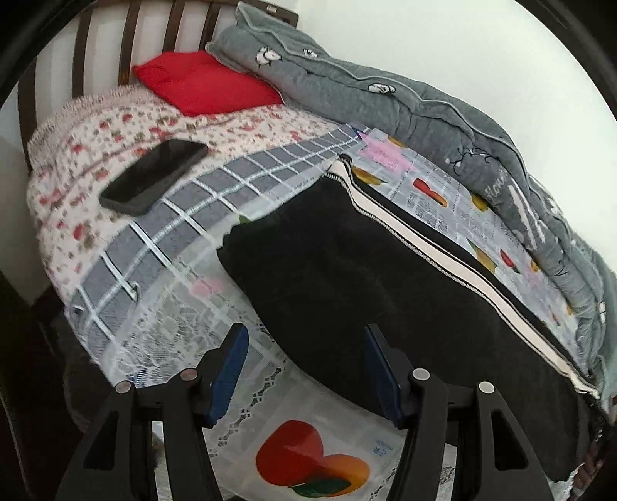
**Checking: how far is the spot at (448,253) from the black phone at pixel (154,175)? (Unit: cm) Answer in a sentence.**
The real-world distance between the spot at (448,253) and the black phone at pixel (154,175) is approximately 34.7 centimetres.

**Checking: how far is the red pillow at pixel (204,87) from the spot at (174,363)? (Unit: cm) Answer in a sentence.**
The real-world distance between the red pillow at pixel (204,87) and the spot at (174,363) is approximately 50.7 centimetres.

**Checking: how far is the spot at (211,396) from the spot at (397,392)? (Unit: cm) Answer in a sentence.**
The real-world distance between the spot at (211,396) and the spot at (397,392) is approximately 6.2 centimetres.

**Checking: how far is the spot at (196,286) from the spot at (225,132)? (Unit: cm) Answer in a sentence.**
The real-world distance between the spot at (196,286) and the spot at (225,132) is approximately 27.2 centimetres.

**Quick one: the spot at (196,286) or the spot at (282,157), which is farther out from the camera? Answer in a sentence.**
Of the spot at (282,157) and the spot at (196,286), the one farther from the camera is the spot at (282,157).

**Estimate the camera's range to the red pillow at pixel (204,87). (Unit: cm) Answer in a sentence.**
The distance between the lens and the red pillow at pixel (204,87) is 35.4 centimetres.

**How far into the scene is the black phone at pixel (154,175), counting from the camera? (Unit: cm) Answer in a sentence.**
From where the picture was taken, the black phone at pixel (154,175) is about 20.2 centimetres away.

